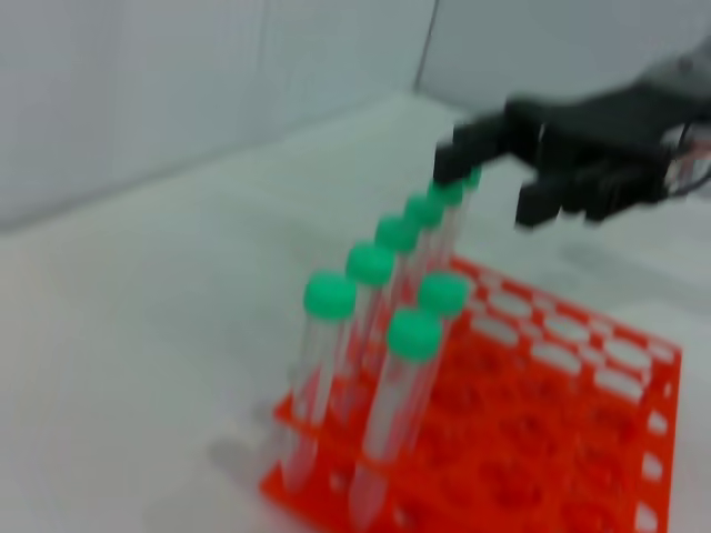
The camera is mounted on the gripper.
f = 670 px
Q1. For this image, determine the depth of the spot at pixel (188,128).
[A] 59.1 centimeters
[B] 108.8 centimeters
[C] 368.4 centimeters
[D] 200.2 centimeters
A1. A

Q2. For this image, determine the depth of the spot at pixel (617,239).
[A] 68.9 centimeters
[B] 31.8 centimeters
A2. A

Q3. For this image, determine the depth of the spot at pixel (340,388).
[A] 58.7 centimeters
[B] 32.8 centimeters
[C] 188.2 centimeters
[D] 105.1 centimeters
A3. B

